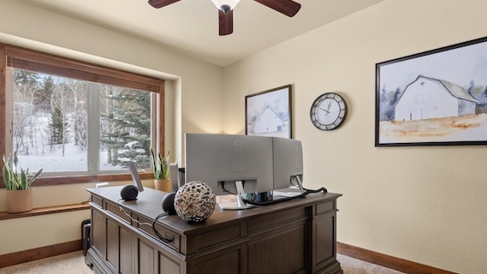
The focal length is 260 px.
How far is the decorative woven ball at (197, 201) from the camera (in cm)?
135.8
